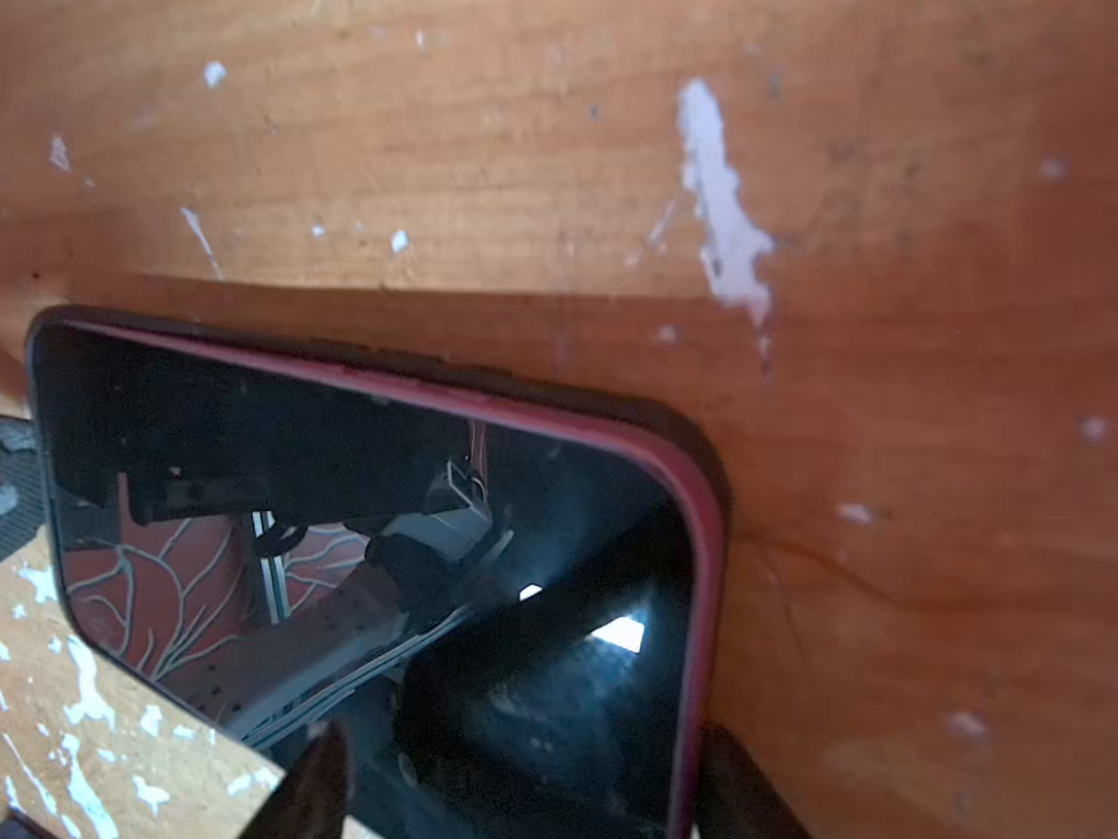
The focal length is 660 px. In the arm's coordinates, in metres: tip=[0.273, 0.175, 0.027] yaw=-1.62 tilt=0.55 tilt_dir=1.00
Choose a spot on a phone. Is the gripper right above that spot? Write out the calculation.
Phone: pixel (416, 549)
Going straight down, the gripper lands at: (514, 765)
Offset right in the image ~ -0.016 m
Offset up in the image ~ 0.028 m
Image right, in the arm's axes = (cos(yaw), sin(yaw)) = (cos(-1.62), sin(-1.62)) = (-0.049, -0.999)
Image up, in the arm's axes = (-sin(yaw), cos(yaw)) = (0.999, -0.049)
Move = offset right * image right + offset up * image up = -0.016 * (-0.049, -0.999) + 0.028 * (0.999, -0.049) = (0.029, 0.015) m
New position = tip + move = (0.273, 0.175) + (0.029, 0.015) = (0.302, 0.190) m
Distance to move = sqrt(0.029**2 + 0.015**2) = 0.033 m
Lined up (within 0.02 m)? 0.033 >= 0.02, so no
